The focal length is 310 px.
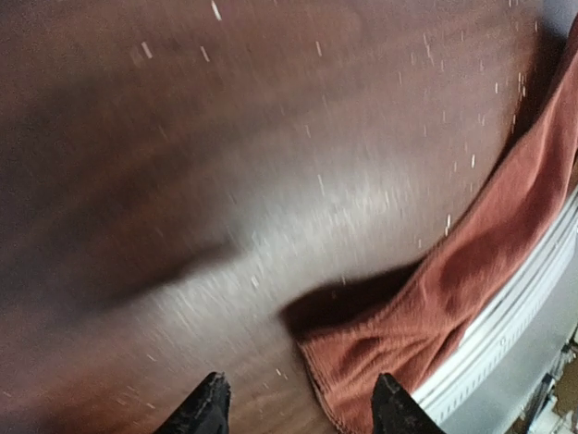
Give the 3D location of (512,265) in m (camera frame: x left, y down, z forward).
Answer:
(-0.190, 0.039, 0.215)

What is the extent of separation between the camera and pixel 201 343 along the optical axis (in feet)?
0.47

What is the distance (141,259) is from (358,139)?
120mm

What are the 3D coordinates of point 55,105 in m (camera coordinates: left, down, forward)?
(0.093, -0.046, 0.096)

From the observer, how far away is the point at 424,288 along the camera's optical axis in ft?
0.62

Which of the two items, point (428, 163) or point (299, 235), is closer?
point (299, 235)

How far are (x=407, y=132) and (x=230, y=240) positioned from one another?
0.12 metres

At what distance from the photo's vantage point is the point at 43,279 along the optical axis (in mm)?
105

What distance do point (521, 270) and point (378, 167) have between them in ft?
0.86

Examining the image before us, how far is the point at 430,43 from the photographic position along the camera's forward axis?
0.17 metres

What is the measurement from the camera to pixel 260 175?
13.8cm

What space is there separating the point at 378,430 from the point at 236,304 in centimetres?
8.8

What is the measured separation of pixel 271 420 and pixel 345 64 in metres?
0.21

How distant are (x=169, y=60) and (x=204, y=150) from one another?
42mm

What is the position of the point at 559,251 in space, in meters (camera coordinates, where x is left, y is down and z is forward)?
(-0.402, 0.047, 0.341)

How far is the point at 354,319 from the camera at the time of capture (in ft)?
0.58

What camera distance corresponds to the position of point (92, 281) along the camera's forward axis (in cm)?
11.5

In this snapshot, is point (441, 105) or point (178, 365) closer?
point (178, 365)

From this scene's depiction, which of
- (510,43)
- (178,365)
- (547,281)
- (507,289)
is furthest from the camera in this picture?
(547,281)

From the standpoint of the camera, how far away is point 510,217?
229mm

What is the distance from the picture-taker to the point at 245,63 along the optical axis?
0.12m

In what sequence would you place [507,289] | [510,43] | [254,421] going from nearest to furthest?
[254,421], [510,43], [507,289]

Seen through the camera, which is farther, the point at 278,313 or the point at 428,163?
the point at 428,163
